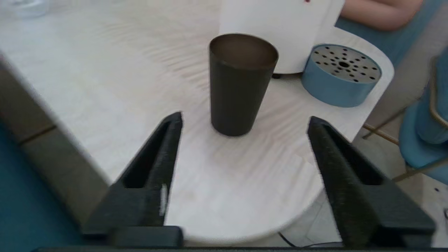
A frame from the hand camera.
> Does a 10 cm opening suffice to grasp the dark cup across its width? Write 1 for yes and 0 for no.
1
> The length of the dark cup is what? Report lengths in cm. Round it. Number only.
13
